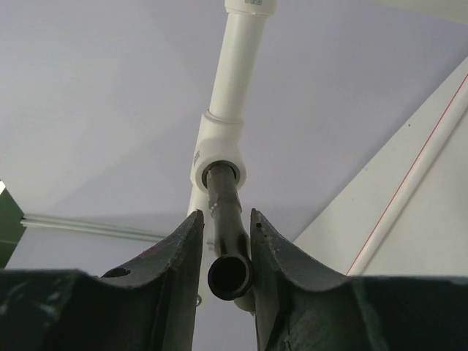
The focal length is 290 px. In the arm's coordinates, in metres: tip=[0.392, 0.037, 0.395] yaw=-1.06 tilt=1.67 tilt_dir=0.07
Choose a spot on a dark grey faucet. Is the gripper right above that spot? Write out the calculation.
Dark grey faucet: at (227, 242)
Spot straight below the gripper: (226, 216)
Offset right in the picture ≈ -0.001 m
Offset up in the picture ≈ -0.021 m
Picture right, in the arm's axes = (cos(yaw), sin(yaw)) = (cos(-1.06), sin(-1.06)) = (0.489, -0.872)
Picture up, in the arm's axes = (-sin(yaw), cos(yaw)) = (0.872, 0.489)
Move = offset right · picture right + offset up · picture up = -0.001 · (0.489, -0.872) + (-0.021) · (0.872, 0.489) = (-0.019, -0.009) m
New position = tip + move = (0.392, 0.037) + (-0.019, -0.009) = (0.373, 0.028) m
Distance to move = √((-0.019)² + (-0.009)²) = 0.021 m
Lined up (within 0.02 m)? 0.021 ≥ 0.02, so no
